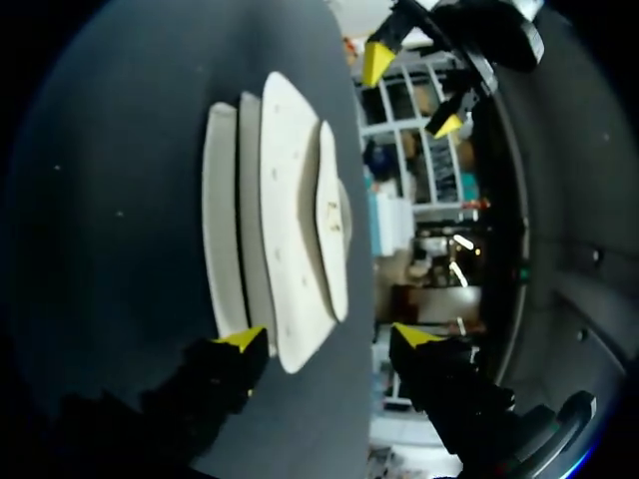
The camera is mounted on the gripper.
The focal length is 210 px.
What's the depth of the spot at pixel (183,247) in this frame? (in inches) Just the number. 4.5
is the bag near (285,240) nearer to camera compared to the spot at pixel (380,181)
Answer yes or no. Yes.
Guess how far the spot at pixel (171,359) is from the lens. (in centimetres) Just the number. 9.4
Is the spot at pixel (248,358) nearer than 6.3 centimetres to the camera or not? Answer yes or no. No.
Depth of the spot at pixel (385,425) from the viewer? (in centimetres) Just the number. 325.7
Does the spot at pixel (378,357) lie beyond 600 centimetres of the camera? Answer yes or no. No.
